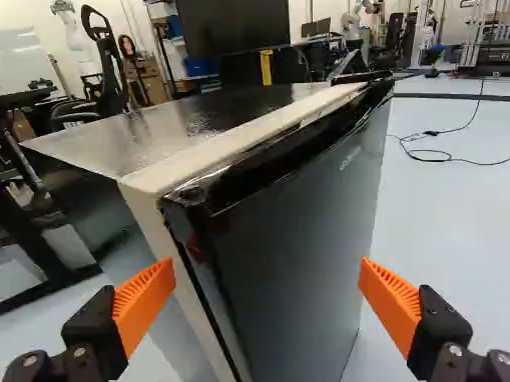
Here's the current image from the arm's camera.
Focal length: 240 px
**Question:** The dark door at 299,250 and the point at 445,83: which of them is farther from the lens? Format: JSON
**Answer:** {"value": "point at 445,83"}

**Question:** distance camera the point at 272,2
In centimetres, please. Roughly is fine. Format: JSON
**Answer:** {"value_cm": 347}

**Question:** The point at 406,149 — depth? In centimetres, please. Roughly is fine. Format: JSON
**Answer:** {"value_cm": 212}

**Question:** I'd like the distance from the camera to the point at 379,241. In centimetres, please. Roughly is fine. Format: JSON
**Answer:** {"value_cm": 114}

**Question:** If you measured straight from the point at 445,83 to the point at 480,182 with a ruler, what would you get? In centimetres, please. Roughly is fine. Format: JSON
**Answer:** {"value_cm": 409}

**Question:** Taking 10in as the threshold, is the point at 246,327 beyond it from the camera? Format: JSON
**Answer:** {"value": false}

